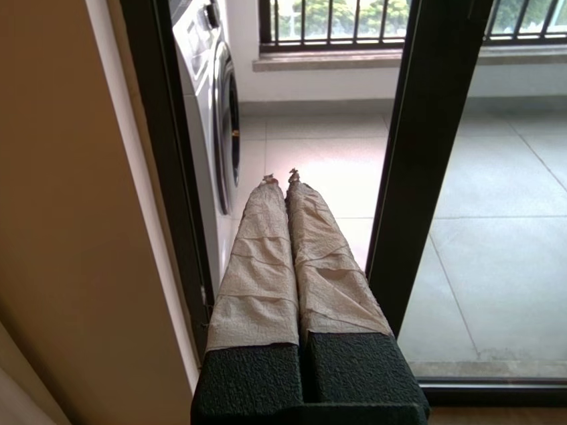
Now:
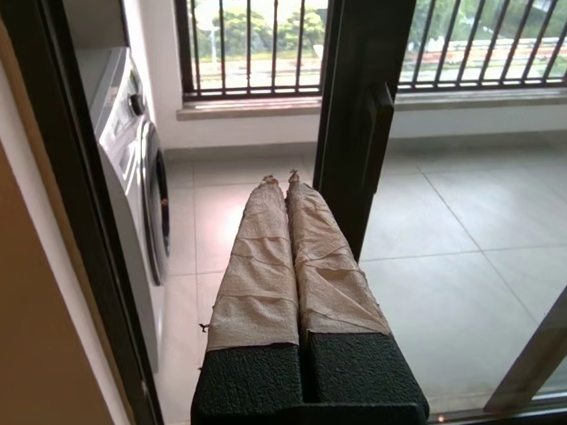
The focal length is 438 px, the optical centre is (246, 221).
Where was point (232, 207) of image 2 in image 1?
[301, 160]
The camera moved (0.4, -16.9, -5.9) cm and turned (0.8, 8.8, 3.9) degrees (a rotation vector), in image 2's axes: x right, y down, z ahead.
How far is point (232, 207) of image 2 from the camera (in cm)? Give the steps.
In image 1: (301, 160)
Lens distortion: small
Without the rotation = (301, 160) rotated by (-0.8, -8.8, -3.9) degrees = (229, 165)
Disparity in y = 165 - 207 = -42 px
Pixels from centre = 165 - 221 = -56 px
Depth = (focal length * move down - pixels from centre * move ahead) / disparity = (438 * (-16.9) - (-56) * (-5.9)) / (-42) = (-7402.2 - 330.4) / (-42) = -7732.6 / (-42) = 184.1 cm
